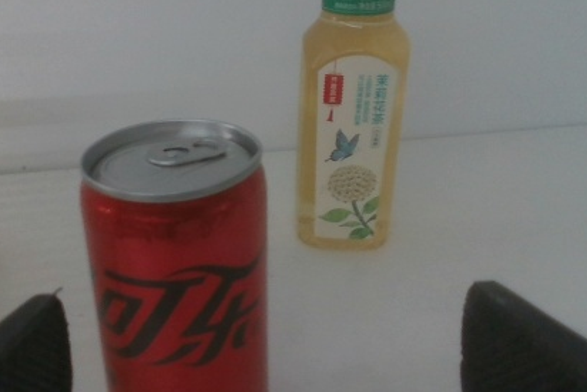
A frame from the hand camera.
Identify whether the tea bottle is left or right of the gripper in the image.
Right.

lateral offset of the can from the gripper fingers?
2.1 centimetres to the left.

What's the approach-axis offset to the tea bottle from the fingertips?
23.9 centimetres.

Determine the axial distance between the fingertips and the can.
5.3 centimetres.

